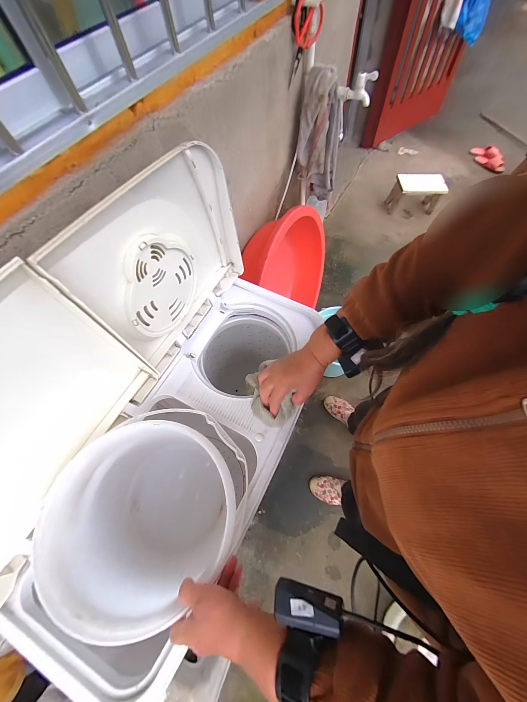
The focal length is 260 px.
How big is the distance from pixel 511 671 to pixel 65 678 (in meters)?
0.536

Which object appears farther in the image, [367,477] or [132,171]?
[132,171]

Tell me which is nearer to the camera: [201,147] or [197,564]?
[201,147]

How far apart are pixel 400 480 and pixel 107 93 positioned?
75.1 cm

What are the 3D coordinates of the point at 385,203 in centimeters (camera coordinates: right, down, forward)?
(93.2, -113.0, 200.5)

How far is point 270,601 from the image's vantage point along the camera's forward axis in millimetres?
962

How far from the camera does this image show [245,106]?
724 mm

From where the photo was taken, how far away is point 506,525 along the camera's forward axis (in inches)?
6.08

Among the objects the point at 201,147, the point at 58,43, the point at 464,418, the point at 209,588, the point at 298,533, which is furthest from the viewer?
the point at 298,533

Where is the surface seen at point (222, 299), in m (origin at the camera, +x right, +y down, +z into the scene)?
(-0.098, -0.121, 0.620)

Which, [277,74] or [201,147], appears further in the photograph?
[277,74]

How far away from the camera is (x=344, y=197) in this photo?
6.641 ft

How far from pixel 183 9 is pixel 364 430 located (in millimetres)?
915

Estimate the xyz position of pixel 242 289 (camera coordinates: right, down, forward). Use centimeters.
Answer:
(-5.0, -14.9, 63.2)

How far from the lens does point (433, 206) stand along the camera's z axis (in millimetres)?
1929

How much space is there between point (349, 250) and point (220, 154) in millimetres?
1279

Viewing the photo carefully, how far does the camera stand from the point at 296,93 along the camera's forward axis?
0.885m

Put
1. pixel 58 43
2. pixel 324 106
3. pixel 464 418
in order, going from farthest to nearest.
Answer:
pixel 324 106 → pixel 58 43 → pixel 464 418

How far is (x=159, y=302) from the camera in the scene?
44.3cm

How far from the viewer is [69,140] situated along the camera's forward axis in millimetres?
417

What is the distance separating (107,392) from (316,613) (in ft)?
1.762

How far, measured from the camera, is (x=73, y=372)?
0.527m

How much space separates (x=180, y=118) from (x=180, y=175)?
28.8 cm
